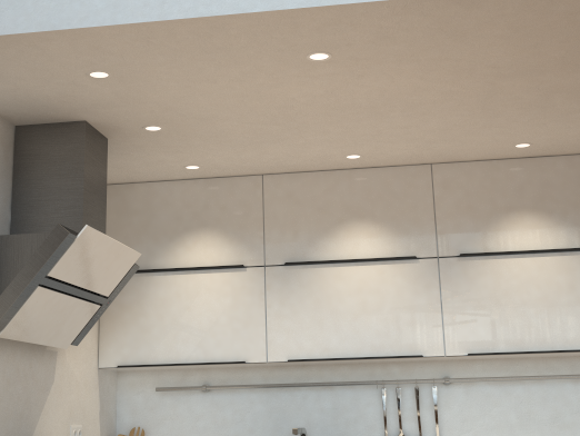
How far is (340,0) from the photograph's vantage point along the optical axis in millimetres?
2976

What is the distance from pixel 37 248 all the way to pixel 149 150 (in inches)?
36.1

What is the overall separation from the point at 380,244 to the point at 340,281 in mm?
272

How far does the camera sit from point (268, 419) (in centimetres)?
516

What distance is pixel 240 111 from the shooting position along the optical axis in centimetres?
401

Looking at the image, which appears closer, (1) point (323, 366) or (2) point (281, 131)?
(2) point (281, 131)

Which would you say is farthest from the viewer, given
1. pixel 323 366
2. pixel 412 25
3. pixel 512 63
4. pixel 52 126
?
pixel 323 366

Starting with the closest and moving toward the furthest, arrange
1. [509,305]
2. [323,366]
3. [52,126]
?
[52,126] → [509,305] → [323,366]

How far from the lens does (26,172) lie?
406 cm

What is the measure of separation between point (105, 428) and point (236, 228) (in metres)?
1.21

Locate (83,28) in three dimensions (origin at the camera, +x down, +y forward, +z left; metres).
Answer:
(-0.60, 3.09, 0.66)

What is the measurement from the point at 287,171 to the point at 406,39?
1848 mm

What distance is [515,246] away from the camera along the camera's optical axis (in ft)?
15.8

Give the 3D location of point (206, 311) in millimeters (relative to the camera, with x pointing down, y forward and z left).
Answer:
(467, 4983, 421)

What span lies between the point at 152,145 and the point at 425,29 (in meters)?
1.68

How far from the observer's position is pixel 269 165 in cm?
490

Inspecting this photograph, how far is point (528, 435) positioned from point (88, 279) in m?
2.32

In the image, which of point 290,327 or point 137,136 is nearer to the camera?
point 137,136

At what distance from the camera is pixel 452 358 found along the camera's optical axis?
4932 millimetres

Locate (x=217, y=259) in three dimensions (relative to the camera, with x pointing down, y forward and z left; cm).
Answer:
(21, 503, 37)

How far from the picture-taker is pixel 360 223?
4.96m

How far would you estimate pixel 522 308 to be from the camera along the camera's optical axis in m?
4.76

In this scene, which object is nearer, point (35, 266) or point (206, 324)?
point (35, 266)
